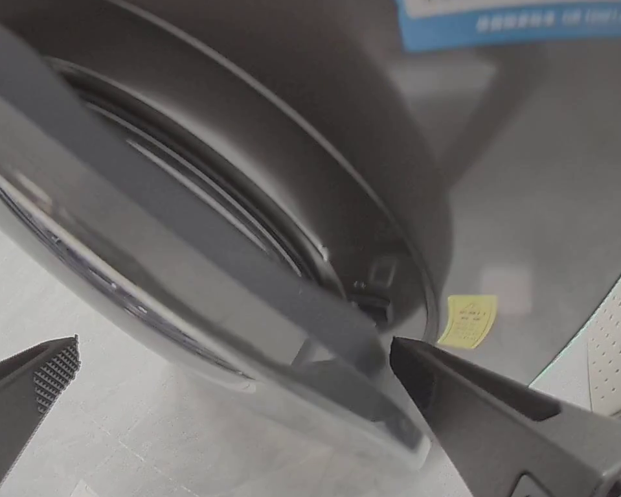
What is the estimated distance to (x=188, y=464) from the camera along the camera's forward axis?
0.57 meters

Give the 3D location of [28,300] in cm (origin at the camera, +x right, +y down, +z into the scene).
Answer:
(-97.3, 24.2, 94.6)

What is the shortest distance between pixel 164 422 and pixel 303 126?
2.389 feet

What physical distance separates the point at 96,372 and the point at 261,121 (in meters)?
0.89

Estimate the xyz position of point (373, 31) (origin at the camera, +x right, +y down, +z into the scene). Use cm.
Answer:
(1.4, -4.1, 5.8)

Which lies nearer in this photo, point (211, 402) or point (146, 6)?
point (146, 6)

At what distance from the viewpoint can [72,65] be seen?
0.09 m

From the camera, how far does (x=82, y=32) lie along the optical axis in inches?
3.03

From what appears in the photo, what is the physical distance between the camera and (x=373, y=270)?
14.0 cm

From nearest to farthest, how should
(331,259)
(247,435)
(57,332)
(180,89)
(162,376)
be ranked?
1. (180,89)
2. (331,259)
3. (247,435)
4. (162,376)
5. (57,332)

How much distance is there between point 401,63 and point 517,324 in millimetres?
122

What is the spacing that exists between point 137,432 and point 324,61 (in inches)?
30.91

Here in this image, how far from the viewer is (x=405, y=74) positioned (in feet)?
0.21

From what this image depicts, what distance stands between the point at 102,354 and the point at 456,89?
935 mm

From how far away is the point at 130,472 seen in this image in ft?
1.87

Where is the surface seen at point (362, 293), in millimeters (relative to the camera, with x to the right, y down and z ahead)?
(24, 21, 163)

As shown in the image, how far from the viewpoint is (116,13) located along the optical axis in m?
0.07

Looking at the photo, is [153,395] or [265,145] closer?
[265,145]

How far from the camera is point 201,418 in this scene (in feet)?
2.04

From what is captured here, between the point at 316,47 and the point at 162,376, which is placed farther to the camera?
the point at 162,376

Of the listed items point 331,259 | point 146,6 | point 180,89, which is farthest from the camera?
point 331,259

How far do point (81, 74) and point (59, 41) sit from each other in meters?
0.02

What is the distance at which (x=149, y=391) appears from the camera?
0.68 m
